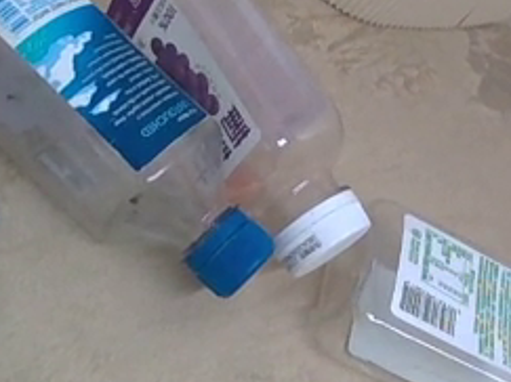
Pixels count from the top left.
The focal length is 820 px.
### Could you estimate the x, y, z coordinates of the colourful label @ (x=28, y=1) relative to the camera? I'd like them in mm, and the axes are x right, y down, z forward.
(-94, -68, 292)

